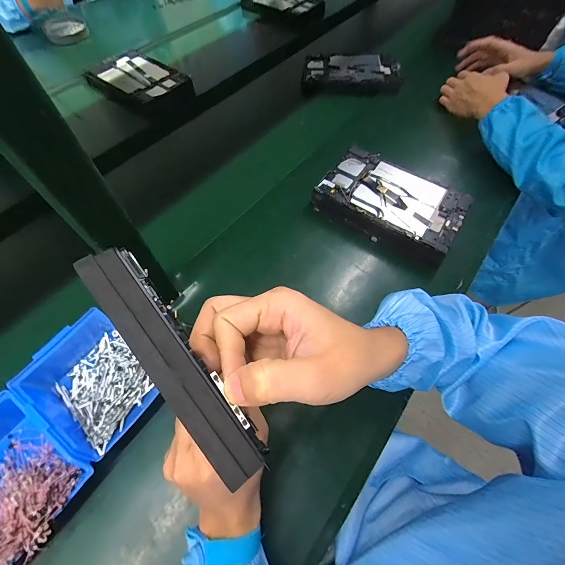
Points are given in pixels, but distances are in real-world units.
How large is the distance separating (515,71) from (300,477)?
96.2cm

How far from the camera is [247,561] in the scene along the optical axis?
0.24 m

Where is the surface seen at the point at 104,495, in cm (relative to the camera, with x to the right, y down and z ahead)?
(-20.5, 24.5, 33.4)

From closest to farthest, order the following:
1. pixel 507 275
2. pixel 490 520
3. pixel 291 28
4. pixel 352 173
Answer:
1. pixel 490 520
2. pixel 352 173
3. pixel 507 275
4. pixel 291 28

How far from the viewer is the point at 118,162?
0.60 meters

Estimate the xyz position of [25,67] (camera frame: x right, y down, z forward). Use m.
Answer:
(-0.157, -0.131, 0.177)

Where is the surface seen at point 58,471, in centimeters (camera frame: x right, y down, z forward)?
(-24.9, 21.0, 32.1)

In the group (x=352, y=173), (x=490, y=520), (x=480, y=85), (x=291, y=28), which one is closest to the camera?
(x=490, y=520)

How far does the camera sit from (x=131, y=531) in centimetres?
32.3

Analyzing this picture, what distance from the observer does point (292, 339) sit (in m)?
0.18

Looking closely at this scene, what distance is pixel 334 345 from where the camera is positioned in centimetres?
17.7

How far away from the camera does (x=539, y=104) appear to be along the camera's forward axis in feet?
2.19

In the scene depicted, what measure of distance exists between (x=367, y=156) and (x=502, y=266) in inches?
19.34

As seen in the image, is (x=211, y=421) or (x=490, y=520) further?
(x=490, y=520)

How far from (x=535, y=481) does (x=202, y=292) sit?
42.0 centimetres

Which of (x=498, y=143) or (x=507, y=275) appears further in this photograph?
(x=507, y=275)

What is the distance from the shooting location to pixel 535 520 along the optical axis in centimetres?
20.4

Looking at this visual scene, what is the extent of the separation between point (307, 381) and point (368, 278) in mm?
358

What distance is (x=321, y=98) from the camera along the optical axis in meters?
0.72

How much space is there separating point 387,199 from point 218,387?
17.77 inches

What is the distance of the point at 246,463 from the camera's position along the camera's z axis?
0.522ft

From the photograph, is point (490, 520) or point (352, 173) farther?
point (352, 173)

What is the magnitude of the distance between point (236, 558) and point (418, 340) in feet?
0.78
